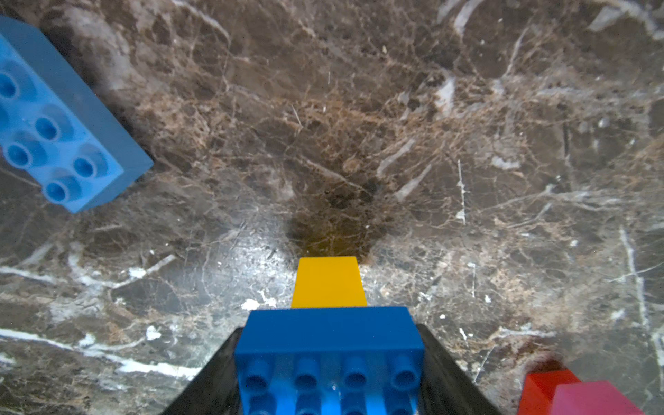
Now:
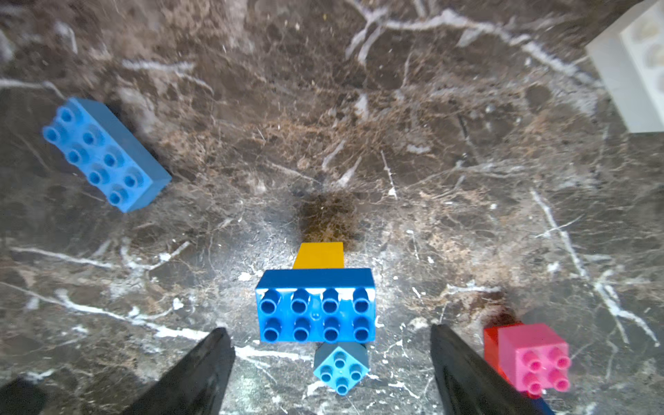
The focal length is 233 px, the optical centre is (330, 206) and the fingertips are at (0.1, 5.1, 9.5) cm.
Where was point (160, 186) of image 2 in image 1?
[135, 175]
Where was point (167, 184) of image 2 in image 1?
[145, 172]
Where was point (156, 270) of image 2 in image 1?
[123, 289]
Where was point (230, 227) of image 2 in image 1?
[237, 240]
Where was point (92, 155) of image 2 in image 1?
[15, 115]
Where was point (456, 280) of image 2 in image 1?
[510, 322]
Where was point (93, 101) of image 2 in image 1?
[20, 23]
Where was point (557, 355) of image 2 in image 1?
out of view
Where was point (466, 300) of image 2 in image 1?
[515, 344]
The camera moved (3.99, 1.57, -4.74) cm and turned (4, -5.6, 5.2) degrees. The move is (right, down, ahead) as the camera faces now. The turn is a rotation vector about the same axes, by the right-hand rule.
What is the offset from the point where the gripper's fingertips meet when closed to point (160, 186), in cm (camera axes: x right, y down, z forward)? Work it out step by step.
Match in image 1: (135, 175)
Lens distortion: small
Corrected for the turn = (135, 175) rotated by (-4, 5.6, -5.2) degrees = (170, 208)
Parallax in y = 208 - 186 = 22 px
Pixels from centre = 208 - 206 = 2 px
Depth = (focal length * move down - pixels from centre * move ahead) / parallax = (233 * 1.57 - 2 * (-4.74)) / 22 = (365.81 - (-9.48)) / 22 = 375.29 / 22 = 17.1 cm
Right of the camera = (x - centre x) * depth / focal length = (160 - 330) * 17.1 / 233 = -12.5 cm
Down from the camera = (y - centre y) * depth / focal length = (186 - 206) * 17.1 / 233 = -1.5 cm
Offset = (right, down, depth) - fingertips = (-12.5, -1.5, 17.1) - (0.1, 5.1, 9.5) = (-12.6, -6.6, 7.6) cm
Would the fingertips close on that exact spot? no
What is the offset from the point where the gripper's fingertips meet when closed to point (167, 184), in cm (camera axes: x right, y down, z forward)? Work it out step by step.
Match in image 1: (145, 172)
Lens distortion: small
Corrected for the turn = (145, 172) rotated by (-4, 5.6, -5.2) degrees = (179, 205)
Parallax in y = 205 - 184 = 21 px
Pixels from centre = 205 - 206 = -1 px
Depth = (focal length * move down - pixels from centre * move ahead) / parallax = (233 * 1.57 - (-1) * (-4.74)) / 21 = (365.81 - 4.74) / 21 = 361.07 / 21 = 17.2 cm
Right of the camera = (x - centre x) * depth / focal length = (167 - 330) * 17.2 / 233 = -12.0 cm
Down from the camera = (y - centre y) * depth / focal length = (184 - 206) * 17.2 / 233 = -1.6 cm
Offset = (right, down, depth) - fingertips = (-12.0, -1.6, 17.2) - (0.1, 5.1, 9.5) = (-12.1, -6.7, 7.7) cm
Would the fingertips close on that exact spot? no
